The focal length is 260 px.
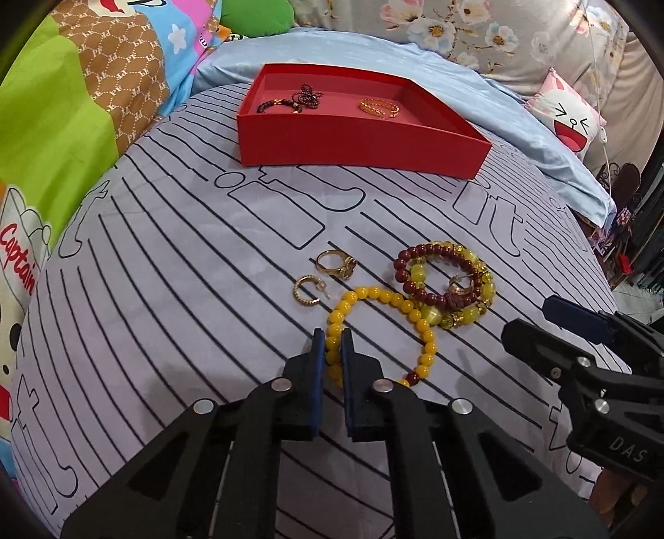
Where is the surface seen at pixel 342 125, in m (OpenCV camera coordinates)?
(0.009, -0.113, 0.177)

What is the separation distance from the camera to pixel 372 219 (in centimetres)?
18.0

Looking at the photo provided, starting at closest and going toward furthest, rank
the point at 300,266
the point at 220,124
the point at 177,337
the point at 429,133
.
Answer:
1. the point at 177,337
2. the point at 300,266
3. the point at 429,133
4. the point at 220,124

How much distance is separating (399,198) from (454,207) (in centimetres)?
5.5

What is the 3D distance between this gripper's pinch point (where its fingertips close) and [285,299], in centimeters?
3.2

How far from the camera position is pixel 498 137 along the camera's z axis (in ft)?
1.245

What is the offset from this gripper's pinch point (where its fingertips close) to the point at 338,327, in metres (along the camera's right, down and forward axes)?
(0.003, -0.005, 0.001)

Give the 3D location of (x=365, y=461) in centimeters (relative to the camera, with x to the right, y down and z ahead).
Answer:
(1.6, 9.1, 9.6)

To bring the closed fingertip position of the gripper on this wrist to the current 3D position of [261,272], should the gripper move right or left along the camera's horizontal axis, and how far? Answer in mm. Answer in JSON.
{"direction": "left", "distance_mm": 41}

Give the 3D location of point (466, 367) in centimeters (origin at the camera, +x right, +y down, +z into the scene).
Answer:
(8.0, 5.8, 12.9)

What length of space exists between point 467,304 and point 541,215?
0.223m

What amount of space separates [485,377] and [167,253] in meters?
0.216

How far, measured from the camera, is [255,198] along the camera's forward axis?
0.177 m

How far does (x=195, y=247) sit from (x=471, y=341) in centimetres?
18.5

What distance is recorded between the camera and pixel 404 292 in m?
0.152

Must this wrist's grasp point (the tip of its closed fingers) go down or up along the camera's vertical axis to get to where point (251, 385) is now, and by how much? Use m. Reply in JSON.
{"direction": "down", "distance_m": 0.021}

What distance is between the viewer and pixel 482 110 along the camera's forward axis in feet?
1.242

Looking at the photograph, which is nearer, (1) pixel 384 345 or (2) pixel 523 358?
(2) pixel 523 358

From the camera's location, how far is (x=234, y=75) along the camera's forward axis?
0.334m

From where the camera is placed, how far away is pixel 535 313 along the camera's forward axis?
0.513 ft

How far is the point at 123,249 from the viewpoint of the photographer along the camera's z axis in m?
0.136

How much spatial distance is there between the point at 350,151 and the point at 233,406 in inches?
7.85

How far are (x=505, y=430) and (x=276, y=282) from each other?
170 mm

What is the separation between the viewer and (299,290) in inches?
5.63

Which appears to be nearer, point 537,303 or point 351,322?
point 351,322

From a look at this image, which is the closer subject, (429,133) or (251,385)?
(251,385)

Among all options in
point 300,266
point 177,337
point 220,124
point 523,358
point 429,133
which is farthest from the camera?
point 220,124
